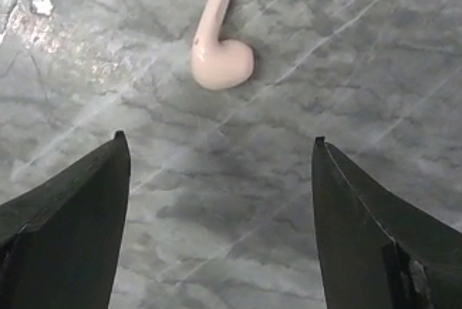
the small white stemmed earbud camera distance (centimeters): 17
